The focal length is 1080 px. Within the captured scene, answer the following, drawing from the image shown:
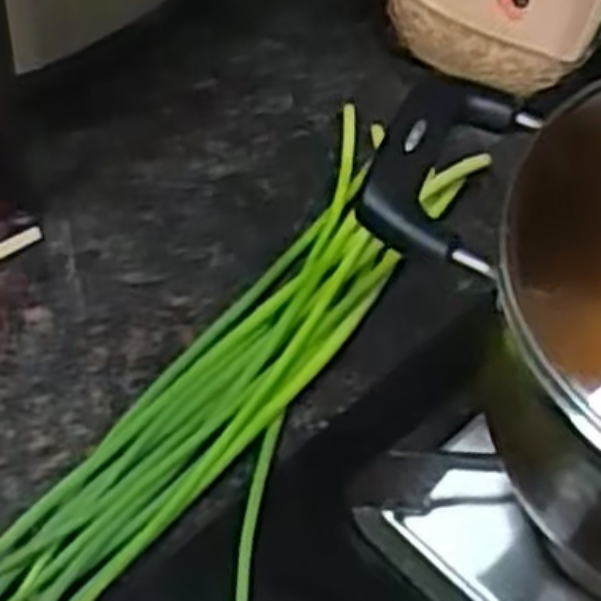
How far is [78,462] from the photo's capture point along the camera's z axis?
563 mm

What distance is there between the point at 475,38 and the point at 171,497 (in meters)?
0.362

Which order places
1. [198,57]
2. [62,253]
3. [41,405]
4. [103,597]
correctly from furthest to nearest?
[198,57], [62,253], [41,405], [103,597]

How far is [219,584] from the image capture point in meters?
0.525

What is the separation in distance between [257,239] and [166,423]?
0.142m

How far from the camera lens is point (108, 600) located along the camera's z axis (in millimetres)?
518

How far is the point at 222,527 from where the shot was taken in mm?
548

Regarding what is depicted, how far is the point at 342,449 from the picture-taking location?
575 mm

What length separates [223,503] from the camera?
0.557 metres

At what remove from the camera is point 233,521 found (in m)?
0.552

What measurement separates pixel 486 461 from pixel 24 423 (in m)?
0.245

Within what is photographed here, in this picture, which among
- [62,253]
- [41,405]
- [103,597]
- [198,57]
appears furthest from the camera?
[198,57]

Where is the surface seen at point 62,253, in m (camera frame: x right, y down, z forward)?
(-0.145, -0.028, 0.649)

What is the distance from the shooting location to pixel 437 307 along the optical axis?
64.1 centimetres

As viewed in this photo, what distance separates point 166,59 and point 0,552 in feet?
1.183

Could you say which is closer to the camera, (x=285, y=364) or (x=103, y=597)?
(x=103, y=597)

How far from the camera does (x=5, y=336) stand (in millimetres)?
617

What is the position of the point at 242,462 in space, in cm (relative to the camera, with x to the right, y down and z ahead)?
(-3.1, 8.6, 57.2)

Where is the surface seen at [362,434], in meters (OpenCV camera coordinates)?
(0.032, 0.071, 0.580)

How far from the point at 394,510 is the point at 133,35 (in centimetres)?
35.3

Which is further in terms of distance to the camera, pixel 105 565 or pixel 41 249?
pixel 41 249

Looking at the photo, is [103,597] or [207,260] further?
[207,260]

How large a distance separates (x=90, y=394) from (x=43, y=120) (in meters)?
0.217
